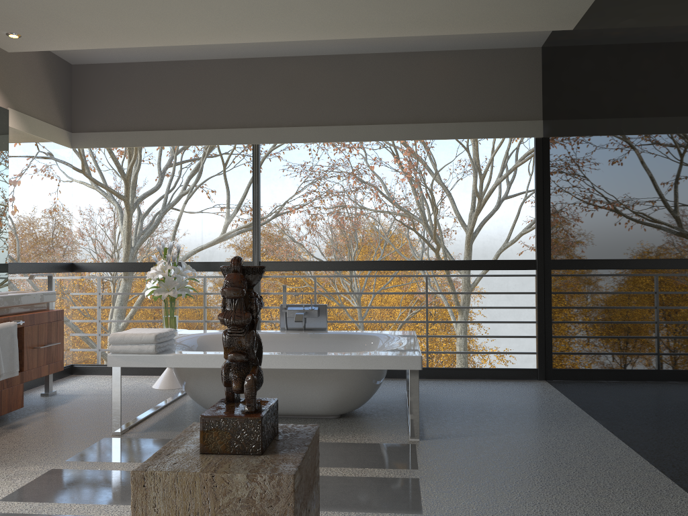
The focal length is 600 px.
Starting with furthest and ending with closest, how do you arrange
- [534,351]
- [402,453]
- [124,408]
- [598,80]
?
[534,351], [124,408], [598,80], [402,453]

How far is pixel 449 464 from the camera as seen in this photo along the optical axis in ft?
10.2

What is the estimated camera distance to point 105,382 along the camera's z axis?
536 centimetres

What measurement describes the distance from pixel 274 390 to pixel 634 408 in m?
2.16

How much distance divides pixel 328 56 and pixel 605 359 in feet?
11.6

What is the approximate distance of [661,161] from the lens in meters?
2.96

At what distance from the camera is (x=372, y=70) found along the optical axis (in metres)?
5.51

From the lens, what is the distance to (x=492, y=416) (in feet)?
13.5

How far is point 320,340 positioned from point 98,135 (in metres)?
2.99

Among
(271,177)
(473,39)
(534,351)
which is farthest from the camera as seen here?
(271,177)

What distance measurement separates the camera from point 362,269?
551 centimetres

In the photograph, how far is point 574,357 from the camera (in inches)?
176

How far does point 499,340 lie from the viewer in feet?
23.1

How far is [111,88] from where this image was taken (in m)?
5.73

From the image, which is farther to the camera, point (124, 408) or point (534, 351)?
point (534, 351)

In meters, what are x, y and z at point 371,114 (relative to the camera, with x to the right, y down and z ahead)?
(0.25, -1.27, 5.50)

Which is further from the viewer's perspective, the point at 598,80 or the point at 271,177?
the point at 271,177

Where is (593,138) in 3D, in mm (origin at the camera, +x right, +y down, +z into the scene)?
(1666, -761, 3977)

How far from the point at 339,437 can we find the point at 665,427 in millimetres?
1775

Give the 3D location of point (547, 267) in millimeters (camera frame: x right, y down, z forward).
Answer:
(1783, 137, 5210)

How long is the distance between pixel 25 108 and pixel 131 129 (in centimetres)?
93

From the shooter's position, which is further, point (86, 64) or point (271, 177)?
point (271, 177)

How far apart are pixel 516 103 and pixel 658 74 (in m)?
2.43
